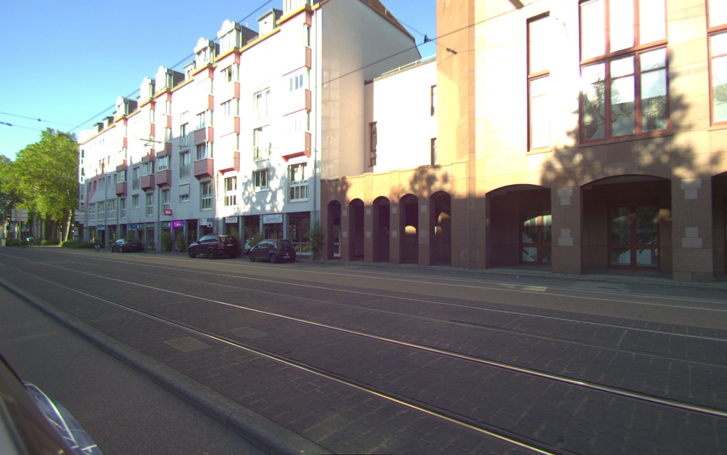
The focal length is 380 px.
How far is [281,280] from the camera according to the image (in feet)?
34.9

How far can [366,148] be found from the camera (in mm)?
26946

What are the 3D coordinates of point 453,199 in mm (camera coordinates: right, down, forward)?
(4506, -1216, 17712)

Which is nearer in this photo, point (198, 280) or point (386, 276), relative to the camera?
point (198, 280)

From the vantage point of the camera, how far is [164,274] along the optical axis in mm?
12129

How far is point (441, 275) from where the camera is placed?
14268 millimetres

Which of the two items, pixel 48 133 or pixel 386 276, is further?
pixel 48 133

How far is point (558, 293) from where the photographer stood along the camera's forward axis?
9360mm

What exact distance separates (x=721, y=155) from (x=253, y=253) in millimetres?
22350

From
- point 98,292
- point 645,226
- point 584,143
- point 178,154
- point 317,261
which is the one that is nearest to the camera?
point 98,292

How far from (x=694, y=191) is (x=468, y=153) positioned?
7959 mm

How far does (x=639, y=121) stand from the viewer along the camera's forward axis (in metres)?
13.4

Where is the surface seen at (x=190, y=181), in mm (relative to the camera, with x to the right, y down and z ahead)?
(-15665, -4082, 35290)

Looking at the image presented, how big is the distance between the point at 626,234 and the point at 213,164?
96.8 ft

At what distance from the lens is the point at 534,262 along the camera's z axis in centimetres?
1736

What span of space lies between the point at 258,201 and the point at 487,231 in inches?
690

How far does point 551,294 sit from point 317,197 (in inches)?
658

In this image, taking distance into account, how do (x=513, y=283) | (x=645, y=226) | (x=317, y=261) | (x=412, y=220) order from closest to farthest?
(x=513, y=283) → (x=645, y=226) → (x=317, y=261) → (x=412, y=220)

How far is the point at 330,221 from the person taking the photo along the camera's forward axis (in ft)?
76.9

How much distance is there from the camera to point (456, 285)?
35.1 ft

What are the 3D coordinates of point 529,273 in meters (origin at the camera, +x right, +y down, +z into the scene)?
(6.72, 1.80, 14.75)

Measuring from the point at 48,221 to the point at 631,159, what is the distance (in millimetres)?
94545

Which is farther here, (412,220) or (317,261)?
(412,220)
